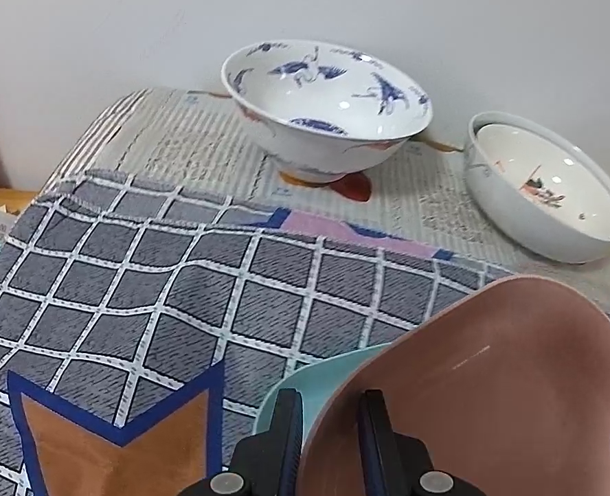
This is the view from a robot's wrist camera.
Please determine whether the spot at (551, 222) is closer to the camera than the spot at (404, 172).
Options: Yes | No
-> Yes
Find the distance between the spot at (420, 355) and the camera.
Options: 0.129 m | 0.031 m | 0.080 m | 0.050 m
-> 0.129 m
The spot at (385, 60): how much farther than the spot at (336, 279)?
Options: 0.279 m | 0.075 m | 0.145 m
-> 0.145 m
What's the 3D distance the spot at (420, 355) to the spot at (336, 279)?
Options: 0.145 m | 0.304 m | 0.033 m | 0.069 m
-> 0.145 m
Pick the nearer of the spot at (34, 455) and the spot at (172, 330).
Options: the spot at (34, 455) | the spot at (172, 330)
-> the spot at (34, 455)
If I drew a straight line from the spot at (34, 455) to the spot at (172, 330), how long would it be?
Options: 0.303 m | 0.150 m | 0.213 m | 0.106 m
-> 0.106 m
